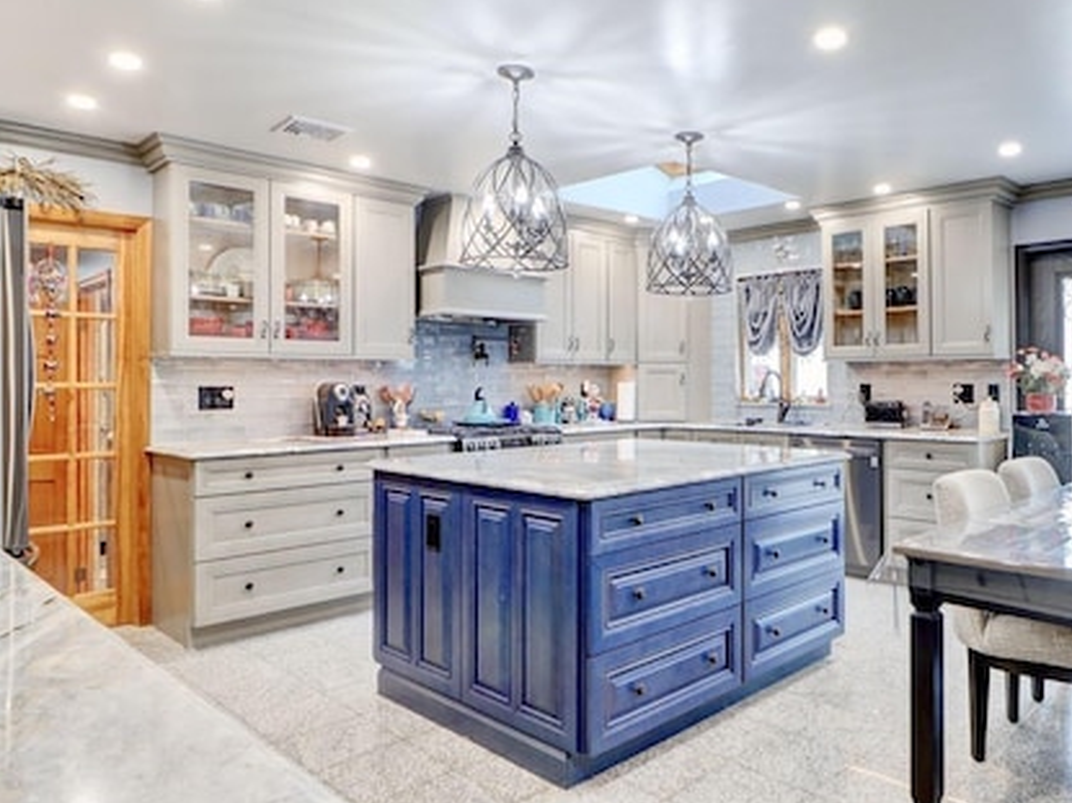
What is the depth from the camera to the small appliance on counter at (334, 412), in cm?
475.4
